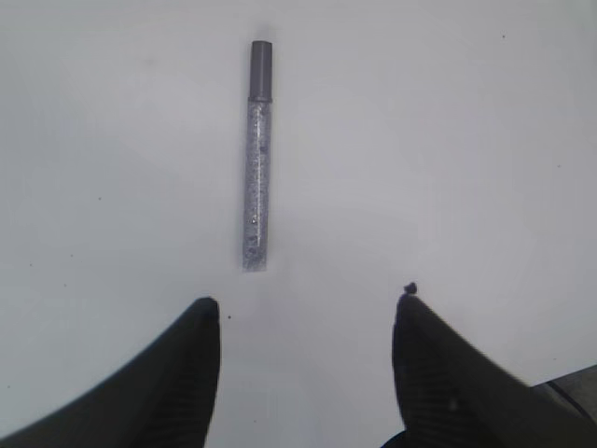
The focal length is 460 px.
Query: how far ahead of the gripper tips is the silver colored glue pen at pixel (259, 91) along its axis
Answer in millimetres. Number only.
Result: 161
Query: Could you tell me how far to the left or right the silver colored glue pen is from the fingers? Answer in millimetres. Number only. Positive means right.
Result: -25
Query: Looking at the wrist feed, should the fingers be moved up or down to point at the silver colored glue pen?
Result: up
